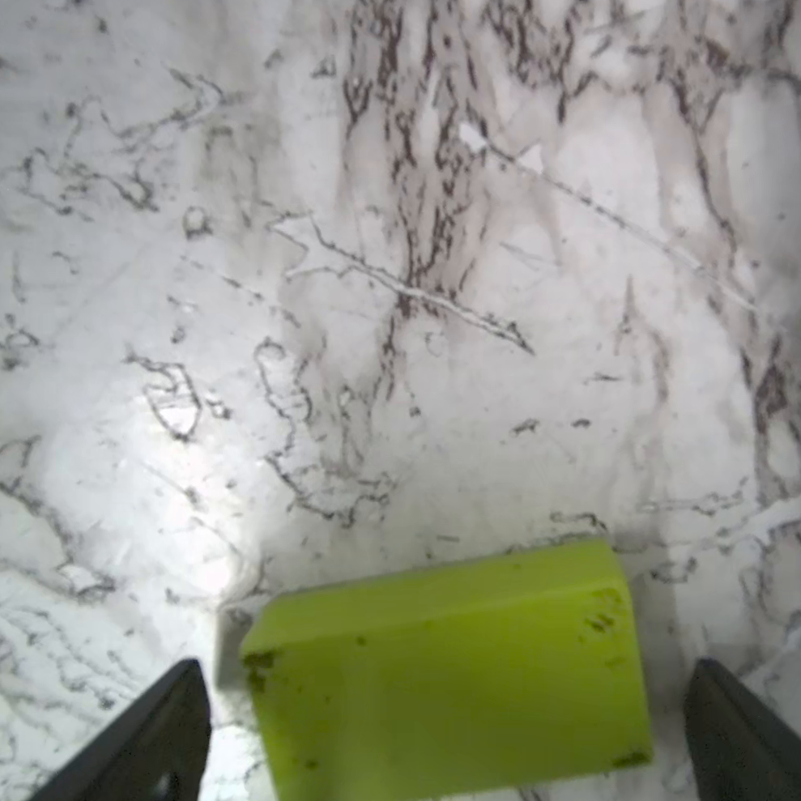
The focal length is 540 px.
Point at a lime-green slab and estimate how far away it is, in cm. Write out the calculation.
Position in the image: (457, 677)
Edges: (256, 715), (637, 648)
Size in the image = sqrt((637 - 256)^2 + (715 - 648)^2) = 387 px
Real size ≈ 5.9 cm
Depth = focal length * real size / size in the image = 540 * 5.9 / 387 = 8.2 cm
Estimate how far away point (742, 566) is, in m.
0.093
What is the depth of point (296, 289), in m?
0.090
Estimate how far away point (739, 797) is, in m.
0.080
